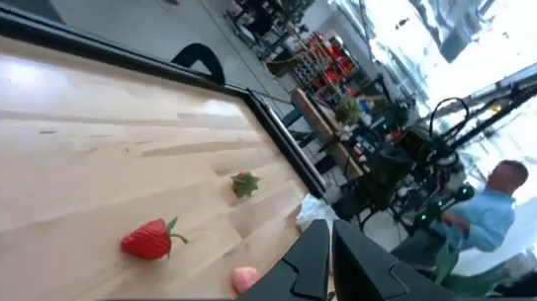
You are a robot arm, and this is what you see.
Relative to my fingertips, how far to the side is the strawberry seen at [146, 243]? Give it in inches.
About 6 inches to the left.
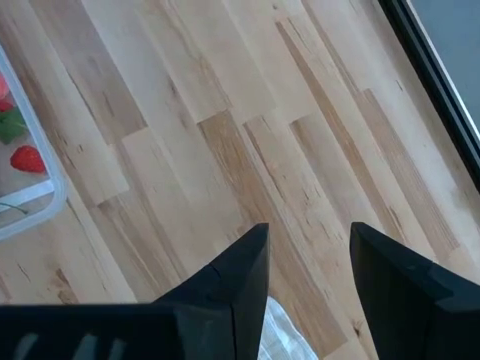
Relative to my fingertips, how far to the side is the small red fruit seen at [27, 161]? Give it in inches.
About 10 inches to the left.
